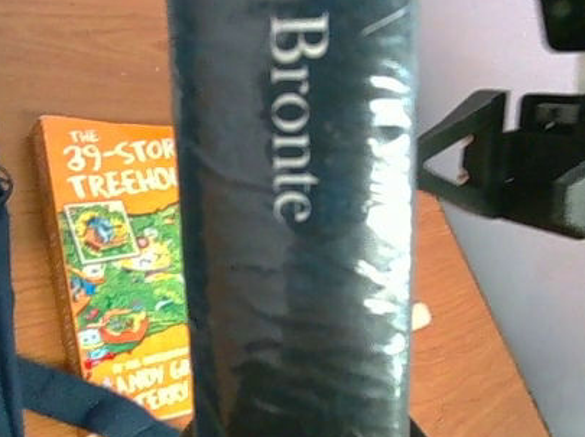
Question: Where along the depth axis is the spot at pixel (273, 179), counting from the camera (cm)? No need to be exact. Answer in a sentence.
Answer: The camera sees the spot at pixel (273, 179) at a depth of 5 cm.

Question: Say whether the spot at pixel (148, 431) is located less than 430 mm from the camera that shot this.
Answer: yes

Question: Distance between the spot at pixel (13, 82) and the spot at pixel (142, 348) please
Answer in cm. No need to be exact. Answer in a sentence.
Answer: distance from the spot at pixel (13, 82) to the spot at pixel (142, 348) is roughly 20 cm

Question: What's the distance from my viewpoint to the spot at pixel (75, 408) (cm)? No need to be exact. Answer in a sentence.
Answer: From where the picture was taken, the spot at pixel (75, 408) is about 30 cm away.

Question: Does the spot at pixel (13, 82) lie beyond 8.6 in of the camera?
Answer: yes

